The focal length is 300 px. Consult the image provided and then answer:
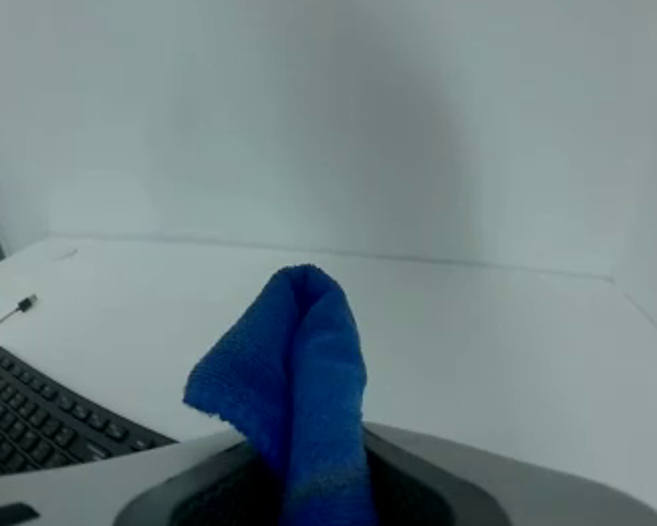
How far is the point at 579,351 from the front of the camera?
0.241 metres

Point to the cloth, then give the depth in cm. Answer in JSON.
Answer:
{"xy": [297, 389], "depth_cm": 9.6}

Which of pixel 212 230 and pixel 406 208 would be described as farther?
pixel 212 230

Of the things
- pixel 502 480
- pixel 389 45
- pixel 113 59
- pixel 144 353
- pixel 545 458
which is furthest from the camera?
pixel 113 59

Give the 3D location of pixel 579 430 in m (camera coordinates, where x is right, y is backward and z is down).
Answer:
(0.183, -0.168, 0.121)

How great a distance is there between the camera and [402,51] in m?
0.313

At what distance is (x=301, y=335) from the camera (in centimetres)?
10.8

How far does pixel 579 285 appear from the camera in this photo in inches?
13.49

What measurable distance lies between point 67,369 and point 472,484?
12.78 inches

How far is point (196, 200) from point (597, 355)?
0.541m

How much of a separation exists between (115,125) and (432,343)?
556 mm

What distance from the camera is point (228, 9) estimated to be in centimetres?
32.5

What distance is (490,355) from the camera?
0.249 meters

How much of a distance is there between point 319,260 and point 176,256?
22.0 centimetres

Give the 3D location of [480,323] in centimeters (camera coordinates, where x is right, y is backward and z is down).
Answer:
(15.7, -29.2, 6.2)

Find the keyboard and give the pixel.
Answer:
(27, 418)

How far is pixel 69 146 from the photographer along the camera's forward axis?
1.459 ft

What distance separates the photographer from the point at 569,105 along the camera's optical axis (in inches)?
11.27

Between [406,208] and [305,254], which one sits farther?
[305,254]
